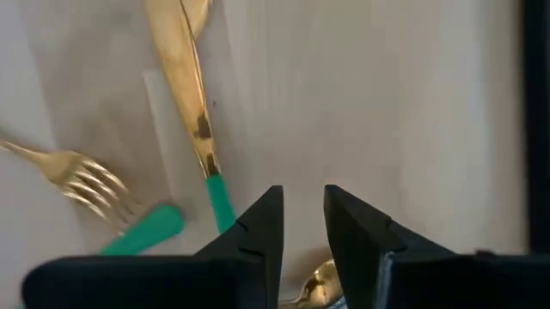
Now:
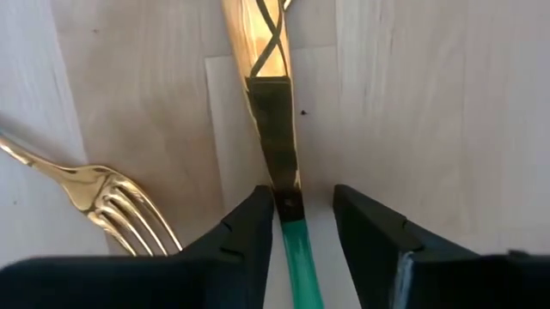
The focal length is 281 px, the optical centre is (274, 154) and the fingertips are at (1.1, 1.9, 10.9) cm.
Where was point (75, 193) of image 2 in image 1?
[49, 172]
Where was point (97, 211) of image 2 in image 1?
[67, 184]
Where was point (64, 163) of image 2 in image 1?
[41, 150]
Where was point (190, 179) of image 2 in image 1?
[138, 158]
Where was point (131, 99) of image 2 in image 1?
[91, 103]
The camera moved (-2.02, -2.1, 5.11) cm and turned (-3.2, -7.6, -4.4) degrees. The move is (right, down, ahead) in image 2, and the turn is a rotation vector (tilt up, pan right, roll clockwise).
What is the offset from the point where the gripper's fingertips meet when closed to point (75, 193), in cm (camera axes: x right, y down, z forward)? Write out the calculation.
Same point in image 1: (49, 172)
Lens distortion: small
With the camera's turn undone = (49, 172) rotated by (3.2, 7.6, 4.4) degrees = (105, 141)
Parallax in y = 141 − 193 = -52 px
Pixels from centre = 141 − 154 = -13 px
Depth = (focal length × move down − pixels from centre × move ahead) / parallax = (281 × (-2.1) − (-13) × 5.11) / (-52) = (-590.1 − (-66.43)) / (-52) = -523.67 / (-52) = 10.1 cm
Right of the camera = (x − centre x) × depth / focal length = (75 − 274) × 10.1 / 281 = -7.2 cm
Down from the camera = (y − centre y) × depth / focal length = (193 − 154) × 10.1 / 281 = 1.4 cm
Offset = (right, down, depth) − fingertips = (-7.2, 1.4, 10.1) − (1.1, 1.9, 10.9) = (-8.3, -0.5, -0.8) cm
Is that point where the fingertips would close? no
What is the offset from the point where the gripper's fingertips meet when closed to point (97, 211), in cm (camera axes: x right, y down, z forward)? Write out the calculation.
Same point in image 1: (67, 184)
Lens distortion: small
With the camera's turn undone = (67, 184) rotated by (3.2, 7.6, 4.4) degrees = (119, 153)
Parallax in y = 153 − 211 = -58 px
Pixels from centre = 153 − 154 = -1 px
Depth = (focal length × move down − pixels from centre × move ahead) / parallax = (281 × (-2.1) − (-1) × 5.11) / (-58) = (-590.1 − (-5.11)) / (-58) = -584.99 / (-58) = 10.1 cm
Right of the camera = (x − centre x) × depth / focal length = (97 − 274) × 10.1 / 281 = -6.4 cm
Down from the camera = (y − centre y) × depth / focal length = (211 − 154) × 10.1 / 281 = 2.0 cm
Offset = (right, down, depth) − fingertips = (-6.4, 2.0, 10.1) − (1.1, 1.9, 10.9) = (-7.5, 0.1, -0.8) cm
Is that point where the fingertips would close? no
